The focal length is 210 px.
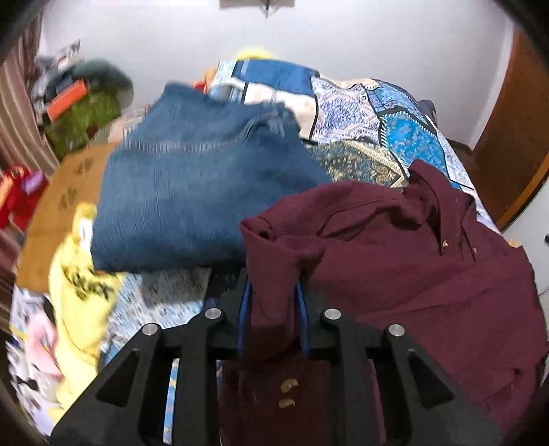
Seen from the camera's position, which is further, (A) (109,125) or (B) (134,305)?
(A) (109,125)

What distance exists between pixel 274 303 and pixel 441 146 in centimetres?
60.3

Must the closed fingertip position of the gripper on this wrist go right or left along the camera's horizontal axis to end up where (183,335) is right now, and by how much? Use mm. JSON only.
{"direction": "left", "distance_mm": 33}

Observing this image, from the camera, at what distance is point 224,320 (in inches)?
2.89

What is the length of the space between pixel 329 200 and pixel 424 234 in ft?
0.42

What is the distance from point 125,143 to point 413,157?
509 millimetres

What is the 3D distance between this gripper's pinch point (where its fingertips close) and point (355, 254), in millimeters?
62

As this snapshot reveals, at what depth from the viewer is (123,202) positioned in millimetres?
142

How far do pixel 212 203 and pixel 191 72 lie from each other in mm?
1317

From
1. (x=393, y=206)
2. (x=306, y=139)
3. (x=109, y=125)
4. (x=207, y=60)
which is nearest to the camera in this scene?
(x=393, y=206)

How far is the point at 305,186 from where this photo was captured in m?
0.16

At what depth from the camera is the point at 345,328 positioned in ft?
0.21

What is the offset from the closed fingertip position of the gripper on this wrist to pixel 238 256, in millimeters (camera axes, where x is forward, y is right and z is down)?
(25, -27, -8)

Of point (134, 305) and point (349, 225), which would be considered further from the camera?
point (134, 305)

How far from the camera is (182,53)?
865 millimetres

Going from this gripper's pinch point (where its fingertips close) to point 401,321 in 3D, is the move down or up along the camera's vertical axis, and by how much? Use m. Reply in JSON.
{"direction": "down", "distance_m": 0.047}

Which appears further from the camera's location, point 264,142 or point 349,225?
point 264,142

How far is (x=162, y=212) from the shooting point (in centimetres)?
14.5

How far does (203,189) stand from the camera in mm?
166

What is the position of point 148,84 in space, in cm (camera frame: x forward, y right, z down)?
(98.1, -84.0, -90.6)

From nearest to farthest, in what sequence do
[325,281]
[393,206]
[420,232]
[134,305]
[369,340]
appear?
[369,340] → [325,281] → [393,206] → [420,232] → [134,305]

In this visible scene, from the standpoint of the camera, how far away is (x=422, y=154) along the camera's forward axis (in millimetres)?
380

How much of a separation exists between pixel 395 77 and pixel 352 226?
1.50 metres

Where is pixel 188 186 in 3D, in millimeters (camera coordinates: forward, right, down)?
(166, -73, -30)

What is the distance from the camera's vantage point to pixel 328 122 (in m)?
0.43

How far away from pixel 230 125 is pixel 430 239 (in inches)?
10.41

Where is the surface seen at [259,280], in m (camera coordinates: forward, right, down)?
(0.096, -0.008, 0.028)
